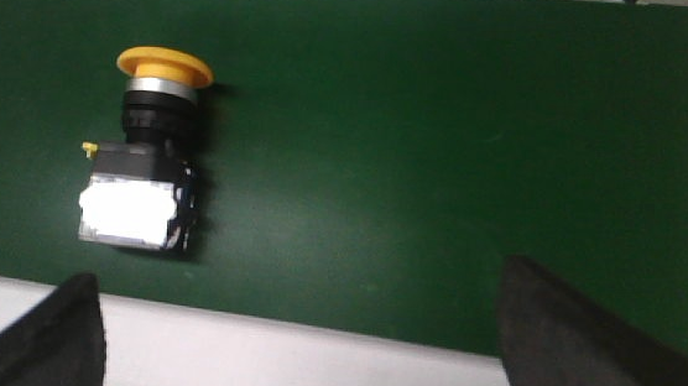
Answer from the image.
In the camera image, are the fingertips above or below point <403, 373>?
above

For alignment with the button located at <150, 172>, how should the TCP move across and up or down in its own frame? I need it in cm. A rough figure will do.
6 to the left / 2 down

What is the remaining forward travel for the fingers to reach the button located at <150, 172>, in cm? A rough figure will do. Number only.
12

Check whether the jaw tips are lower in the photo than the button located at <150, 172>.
yes

